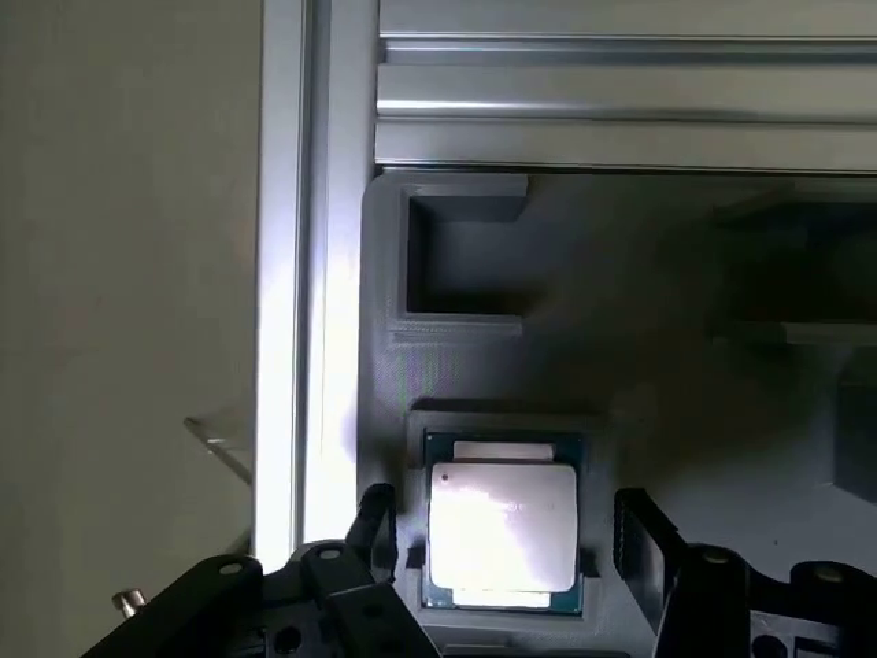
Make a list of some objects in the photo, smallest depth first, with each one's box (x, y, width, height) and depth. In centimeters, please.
1. silver computer processor: [429, 462, 149, 130], 15.0 cm
2. gray plastic tray: [358, 171, 519, 486], 15.9 cm

